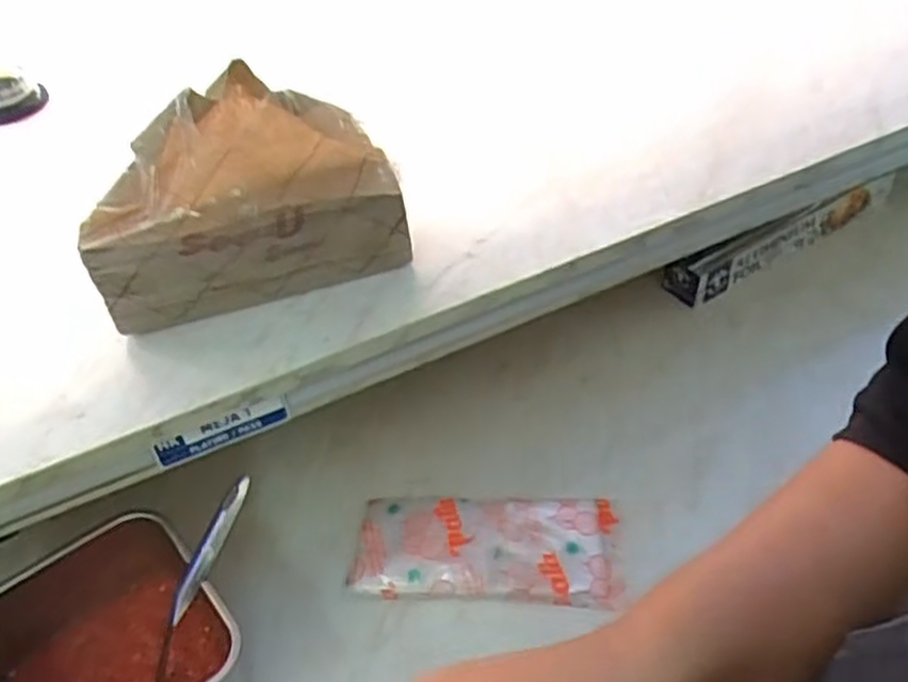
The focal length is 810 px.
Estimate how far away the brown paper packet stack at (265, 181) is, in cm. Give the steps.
Opposite edges: (78, 252), (393, 168)
True size ≈ 22.6 cm
Apparent size = sqrt((393 - 78)^2 + (252 - 168)^2) = 326 px
Distance = focal length * true size / apparent size = 810 * 22.6 / 326 = 56.2 cm
